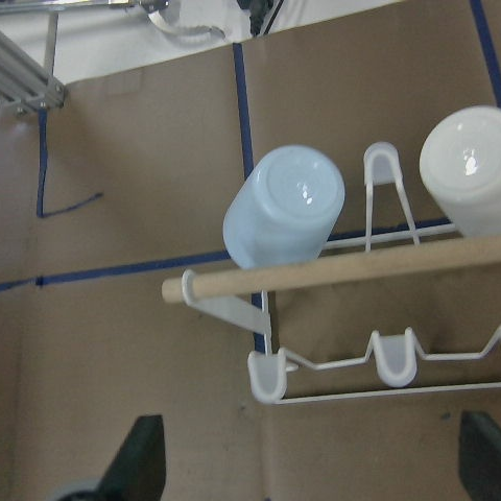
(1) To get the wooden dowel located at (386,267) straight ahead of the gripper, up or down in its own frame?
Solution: Up.
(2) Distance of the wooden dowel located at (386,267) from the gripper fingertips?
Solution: 0.107 m.
